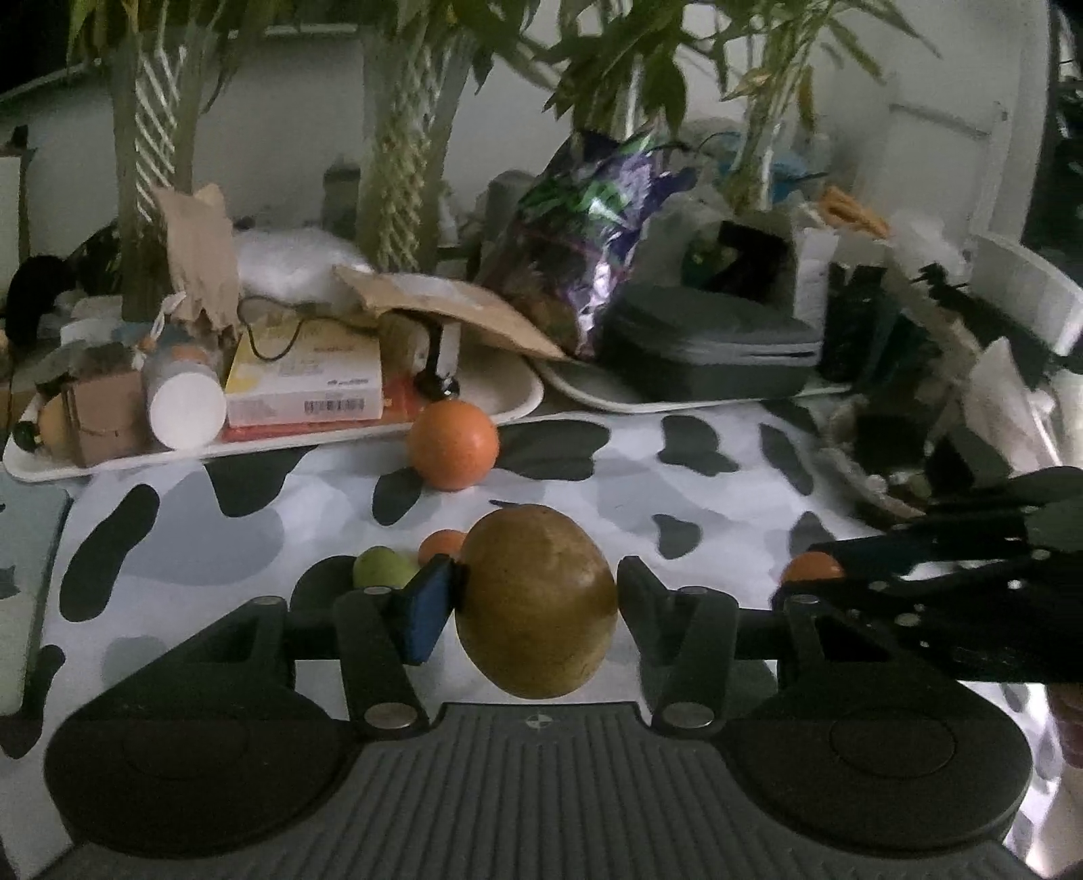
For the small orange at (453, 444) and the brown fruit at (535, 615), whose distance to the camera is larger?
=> small orange
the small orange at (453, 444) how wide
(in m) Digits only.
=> 0.050
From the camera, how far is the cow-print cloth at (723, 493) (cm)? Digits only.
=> 32.3
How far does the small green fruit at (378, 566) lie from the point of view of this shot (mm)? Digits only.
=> 210
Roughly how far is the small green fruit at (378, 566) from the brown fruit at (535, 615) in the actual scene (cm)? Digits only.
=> 10.8
